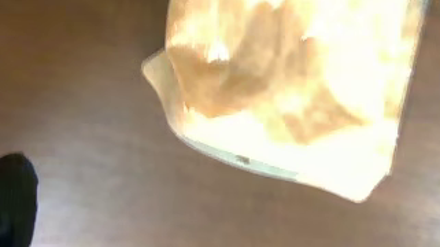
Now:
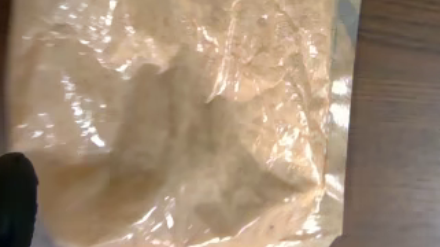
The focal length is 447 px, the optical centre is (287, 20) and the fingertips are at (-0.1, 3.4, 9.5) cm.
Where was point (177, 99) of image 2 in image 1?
[283, 30]
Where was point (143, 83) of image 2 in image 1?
[261, 13]
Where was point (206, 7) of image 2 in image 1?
out of view
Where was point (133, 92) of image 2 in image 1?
[253, 18]
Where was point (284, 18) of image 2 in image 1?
out of view
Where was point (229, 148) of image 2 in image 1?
[314, 78]
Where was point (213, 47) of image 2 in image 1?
out of view
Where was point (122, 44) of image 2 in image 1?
out of view
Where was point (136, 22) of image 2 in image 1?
out of view
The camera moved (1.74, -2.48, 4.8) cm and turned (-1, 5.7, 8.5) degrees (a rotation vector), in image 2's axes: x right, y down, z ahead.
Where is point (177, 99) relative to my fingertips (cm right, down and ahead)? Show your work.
In image 1: (283, 30)
Lens distortion: small
Corrected for the turn = (283, 30) rotated by (1, -5.7, -8.5) degrees = (239, 26)
Disparity in y = 26 - 99 = -73 px
Pixels from centre = 26 - 20 = 6 px
Depth = (focal length * move down - pixels from centre * move ahead) / disparity = (447 * (-2.48) - 6 * 4.8) / (-73) = (-1108.56 - 28.8) / (-73) = -1137.36 / (-73) = 15.6 cm
Right of the camera = (x - centre x) * depth / focal length = (177 - 287) * 15.6 / 447 = -3.8 cm
Down from the camera = (y - centre y) * depth / focal length = (99 - 20) * 15.6 / 447 = 2.8 cm
From the fingertips = (right, down, depth) - fingertips = (-3.8, 2.8, 15.6) - (-0.1, 3.4, 9.5) = (-3.7, -0.6, 6.1) cm
Would closing now pinch that exact spot? no
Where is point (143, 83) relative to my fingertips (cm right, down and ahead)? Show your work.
In image 1: (261, 13)
Lens distortion: small
Corrected for the turn = (261, 13) rotated by (1, -5.7, -8.5) degrees = (215, 12)
Disparity in x = 215 - 143 = 72 px
Pixels from centre = 215 - 287 = -72 px
Depth = (focal length * move right - pixels from centre * move ahead) / disparity = (447 * 1.74 - (-72) * 4.8) / 72 = (777.78 - (-345.6)) / 72 = 1123.38 / 72 = 15.6 cm
Right of the camera = (x - centre x) * depth / focal length = (143 - 287) * 15.6 / 447 = -5.0 cm
Down from the camera = (y - centre y) * depth / focal length = (83 - 20) * 15.6 / 447 = 2.2 cm
From the fingertips = (right, down, depth) - fingertips = (-5.0, 2.2, 15.6) - (-0.1, 3.4, 9.5) = (-4.9, -1.2, 6.1) cm
Would closing now pinch that exact spot? no
